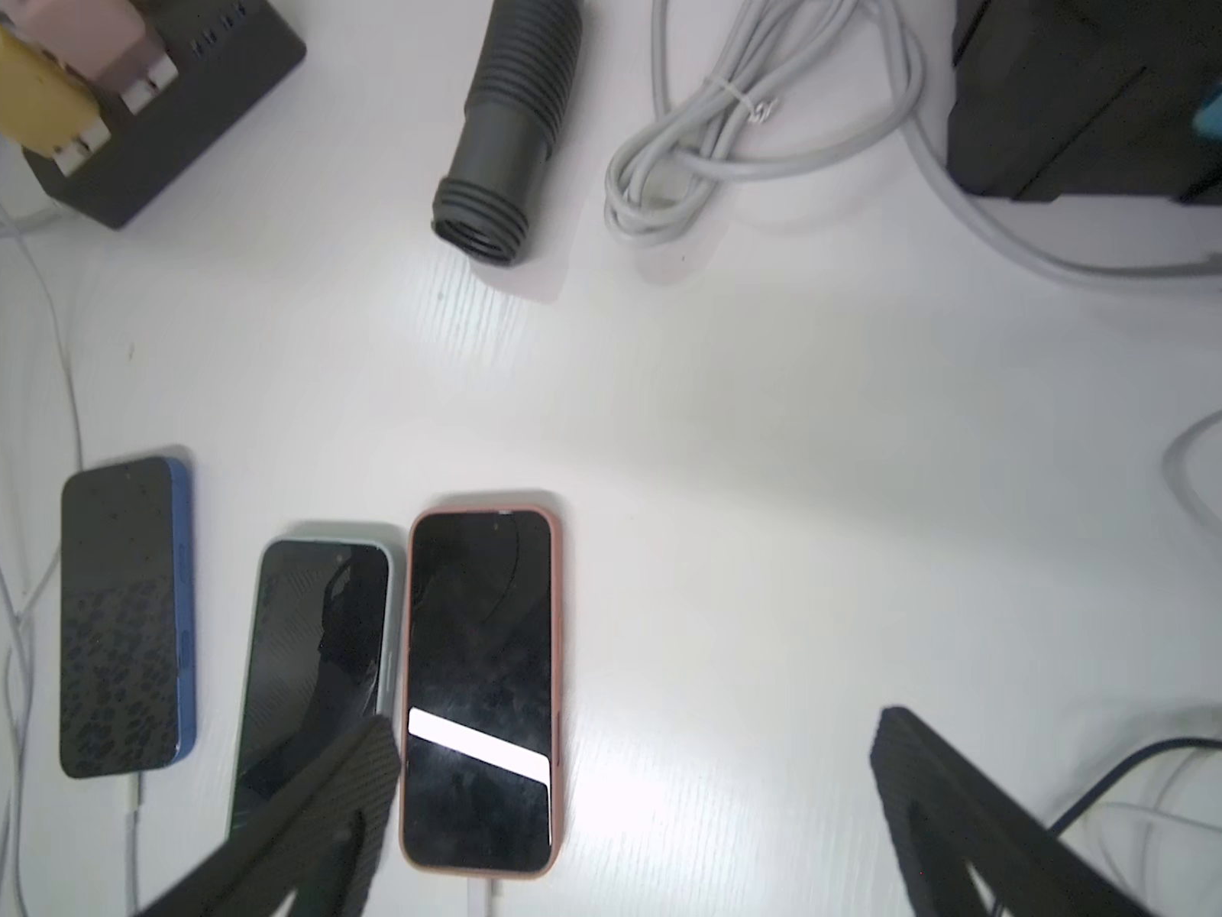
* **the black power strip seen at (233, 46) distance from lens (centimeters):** 28.6
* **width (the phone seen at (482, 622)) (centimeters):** 7.5
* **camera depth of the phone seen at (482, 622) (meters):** 0.239
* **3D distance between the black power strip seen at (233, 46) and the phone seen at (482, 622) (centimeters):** 32.6
